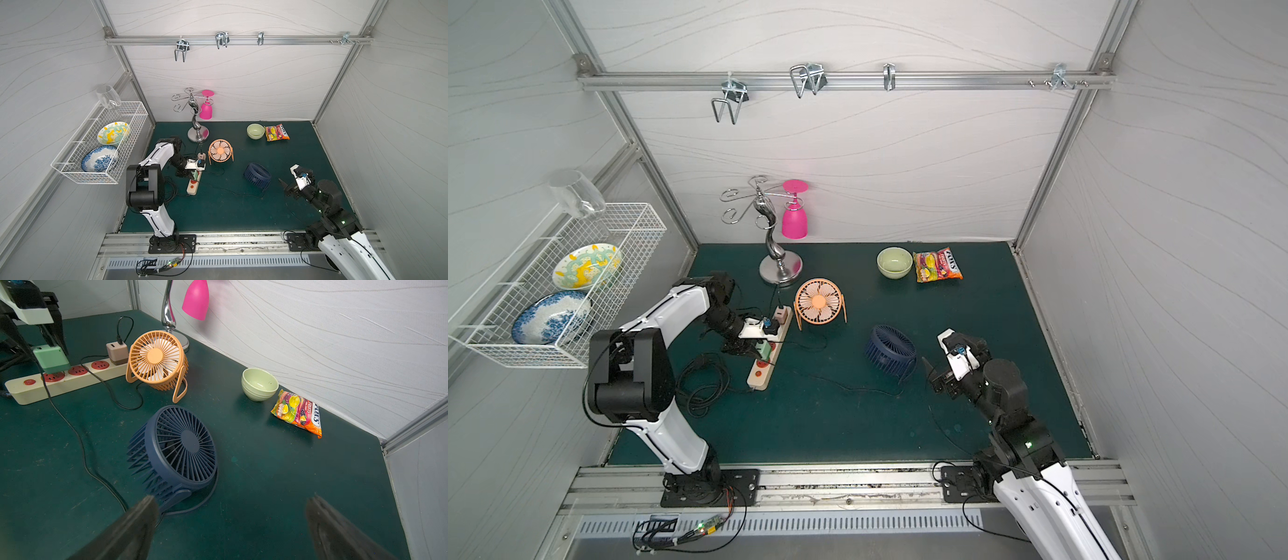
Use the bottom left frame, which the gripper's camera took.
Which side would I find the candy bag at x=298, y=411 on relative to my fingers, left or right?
right
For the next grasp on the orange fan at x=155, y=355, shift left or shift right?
left
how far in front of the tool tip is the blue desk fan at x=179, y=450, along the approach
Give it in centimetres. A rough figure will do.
about 12 centimetres
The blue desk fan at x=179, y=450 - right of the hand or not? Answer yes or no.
no
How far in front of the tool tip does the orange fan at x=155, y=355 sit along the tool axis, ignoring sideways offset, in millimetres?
about 342 millimetres
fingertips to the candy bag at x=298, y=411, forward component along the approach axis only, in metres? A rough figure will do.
about 0.36 metres
